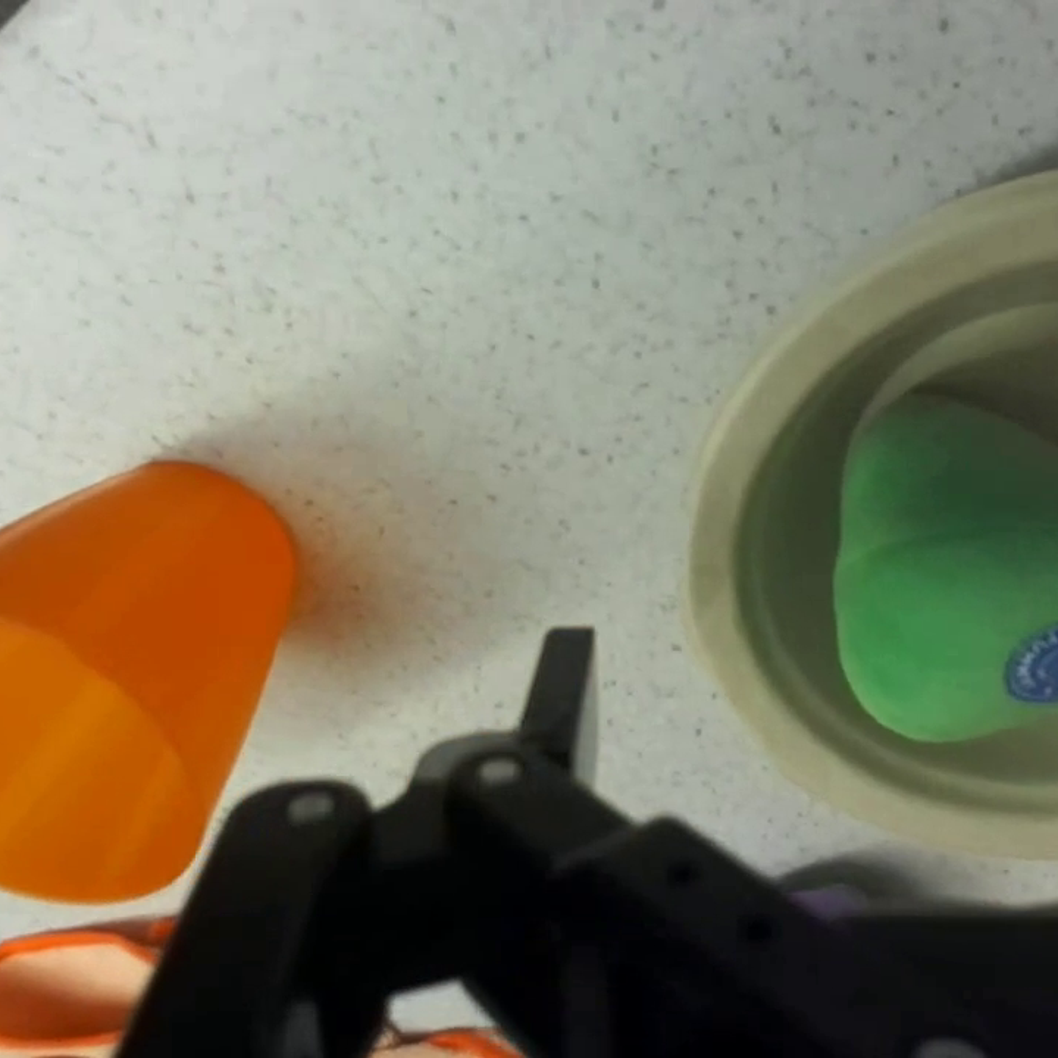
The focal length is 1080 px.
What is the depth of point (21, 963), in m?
0.38
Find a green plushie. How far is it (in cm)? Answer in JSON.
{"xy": [1021, 600], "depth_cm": 17.7}
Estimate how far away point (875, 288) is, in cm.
19.5
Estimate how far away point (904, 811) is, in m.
0.25
